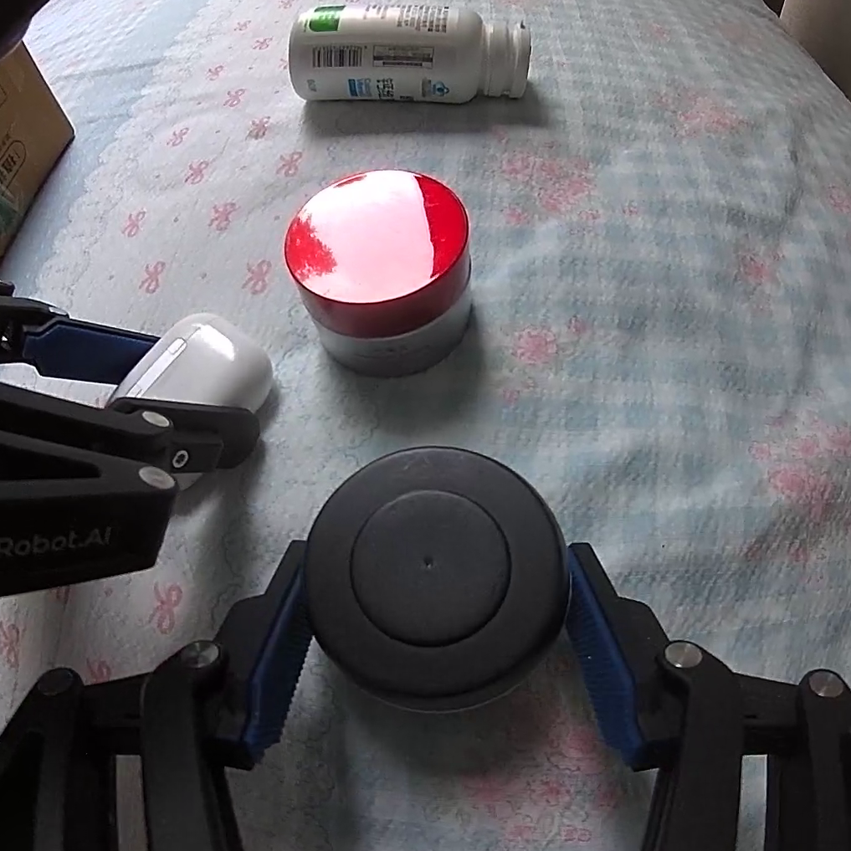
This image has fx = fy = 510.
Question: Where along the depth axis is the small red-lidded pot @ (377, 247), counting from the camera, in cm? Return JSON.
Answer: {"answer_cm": 13.2}

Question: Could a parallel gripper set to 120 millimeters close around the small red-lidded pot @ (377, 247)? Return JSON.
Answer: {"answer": true}

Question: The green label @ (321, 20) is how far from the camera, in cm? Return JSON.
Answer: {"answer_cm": 16.8}

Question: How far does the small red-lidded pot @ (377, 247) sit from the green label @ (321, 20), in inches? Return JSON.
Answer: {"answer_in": 5.4}

